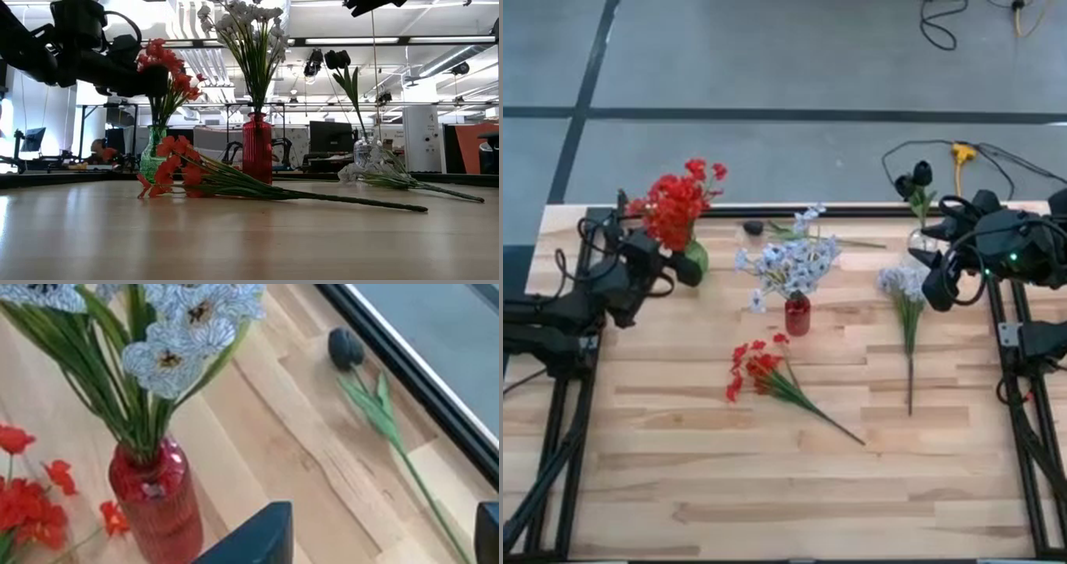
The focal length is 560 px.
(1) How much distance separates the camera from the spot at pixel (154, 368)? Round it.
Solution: 24 centimetres
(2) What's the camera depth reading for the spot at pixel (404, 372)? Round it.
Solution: 55 centimetres
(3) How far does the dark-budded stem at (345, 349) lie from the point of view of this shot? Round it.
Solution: 56 centimetres
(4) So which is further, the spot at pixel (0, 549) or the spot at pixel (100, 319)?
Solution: The spot at pixel (0, 549)
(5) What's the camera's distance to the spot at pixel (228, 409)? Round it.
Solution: 55 centimetres
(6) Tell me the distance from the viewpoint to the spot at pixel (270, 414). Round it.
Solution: 54 centimetres
